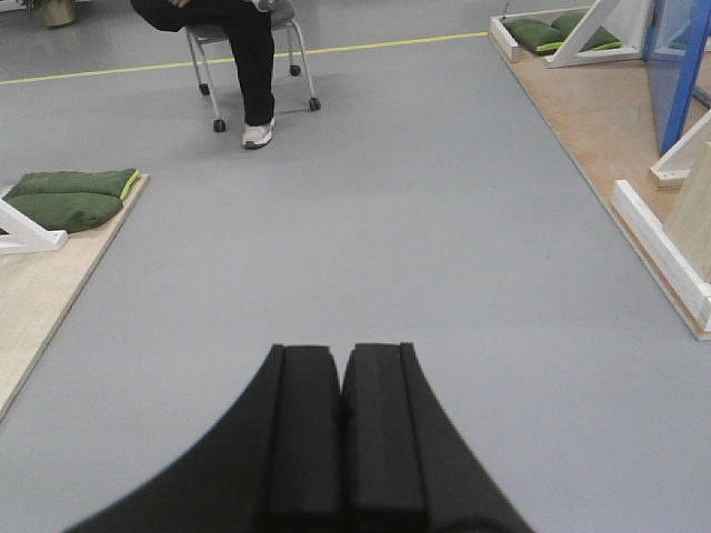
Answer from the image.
Q: Please identify which of the spot at x=569, y=48 and the spot at x=132, y=344 is nearest the camera.
A: spot at x=132, y=344
Q: Which would the camera see as farther away: the spot at x=447, y=378 or the spot at x=531, y=195?
A: spot at x=531, y=195
Q: distance from camera to the spot at x=34, y=176 in m? Roughly is fine.
A: 2.1
Q: I need to know: is the spot at x=520, y=250 over 1 metre from the camera?
A: Yes
Q: Has the spot at x=127, y=303 got more than 2 metres of space between it and the camera?
A: No
Q: What distance separates the spot at x=520, y=250 from the spot at x=34, y=176 in m? Roughly is fine.
A: 1.8
